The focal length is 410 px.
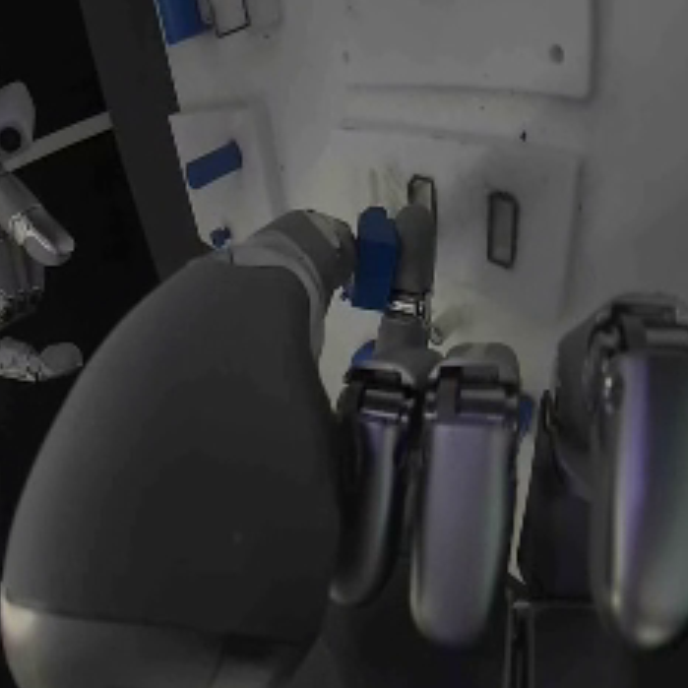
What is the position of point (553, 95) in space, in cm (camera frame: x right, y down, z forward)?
(7.0, -6.3, 11.2)

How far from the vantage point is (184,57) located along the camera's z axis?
0.276m

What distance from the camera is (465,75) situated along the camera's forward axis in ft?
0.407

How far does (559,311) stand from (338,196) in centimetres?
11.8

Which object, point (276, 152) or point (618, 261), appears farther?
point (276, 152)

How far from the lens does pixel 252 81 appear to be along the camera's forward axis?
0.227 m

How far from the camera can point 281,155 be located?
0.238 meters

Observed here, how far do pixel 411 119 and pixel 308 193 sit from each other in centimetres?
9.1

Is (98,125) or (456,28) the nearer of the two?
(456,28)

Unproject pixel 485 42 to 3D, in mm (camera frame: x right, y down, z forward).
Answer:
(48, -78, 113)

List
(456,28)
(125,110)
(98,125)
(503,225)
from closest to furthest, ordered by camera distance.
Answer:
(456,28), (503,225), (125,110), (98,125)

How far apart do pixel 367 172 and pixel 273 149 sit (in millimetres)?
87

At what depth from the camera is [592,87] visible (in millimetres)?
102

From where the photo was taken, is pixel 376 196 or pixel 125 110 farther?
pixel 125 110

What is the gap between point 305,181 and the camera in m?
0.230

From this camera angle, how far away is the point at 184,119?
29.2 centimetres

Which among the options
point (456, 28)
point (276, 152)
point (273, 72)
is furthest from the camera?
point (276, 152)

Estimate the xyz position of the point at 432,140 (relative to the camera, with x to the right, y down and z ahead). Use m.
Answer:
(0.035, -0.063, 0.147)

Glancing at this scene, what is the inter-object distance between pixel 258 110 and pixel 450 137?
134 mm

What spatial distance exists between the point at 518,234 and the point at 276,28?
6.10 inches

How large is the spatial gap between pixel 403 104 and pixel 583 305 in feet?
0.319

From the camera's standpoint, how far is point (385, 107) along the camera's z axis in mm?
166

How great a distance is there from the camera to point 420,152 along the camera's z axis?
0.153 metres
